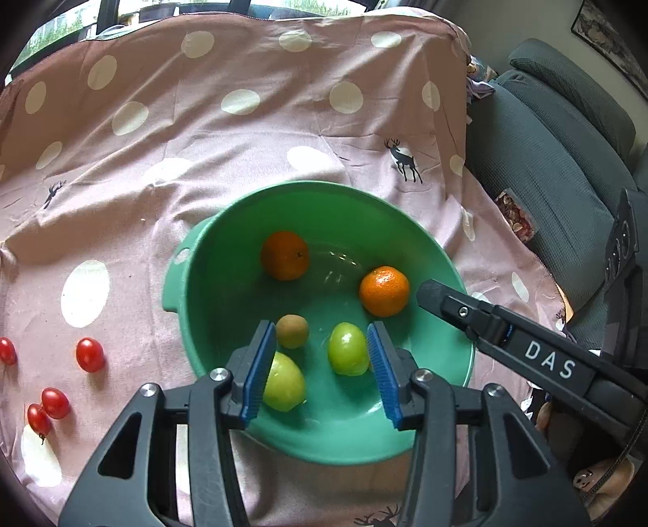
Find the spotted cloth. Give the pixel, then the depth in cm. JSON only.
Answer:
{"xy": [243, 142], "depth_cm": 31.8}

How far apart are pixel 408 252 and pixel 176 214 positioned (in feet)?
0.704

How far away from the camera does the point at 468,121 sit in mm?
481

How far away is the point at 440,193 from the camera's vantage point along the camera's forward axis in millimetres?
437

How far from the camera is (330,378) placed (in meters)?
0.187

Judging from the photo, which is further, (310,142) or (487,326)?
(310,142)

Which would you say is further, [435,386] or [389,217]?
[389,217]

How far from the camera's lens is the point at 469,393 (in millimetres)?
69

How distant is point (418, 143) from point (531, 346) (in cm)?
47.5

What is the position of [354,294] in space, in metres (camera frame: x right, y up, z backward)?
(0.028, -0.027, -0.235)

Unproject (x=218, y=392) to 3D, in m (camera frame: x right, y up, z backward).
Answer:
(-0.035, -0.041, -0.068)

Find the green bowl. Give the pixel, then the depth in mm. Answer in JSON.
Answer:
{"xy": [184, 283], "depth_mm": 117}

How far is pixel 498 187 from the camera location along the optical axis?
46.3 centimetres

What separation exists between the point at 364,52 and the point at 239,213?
475 mm

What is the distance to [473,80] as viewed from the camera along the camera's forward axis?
0.487m

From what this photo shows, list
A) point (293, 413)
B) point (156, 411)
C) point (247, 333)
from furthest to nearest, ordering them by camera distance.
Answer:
point (247, 333), point (293, 413), point (156, 411)

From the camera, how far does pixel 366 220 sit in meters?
0.222

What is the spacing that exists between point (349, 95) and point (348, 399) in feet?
1.587

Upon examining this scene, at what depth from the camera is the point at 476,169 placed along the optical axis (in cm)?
49.6
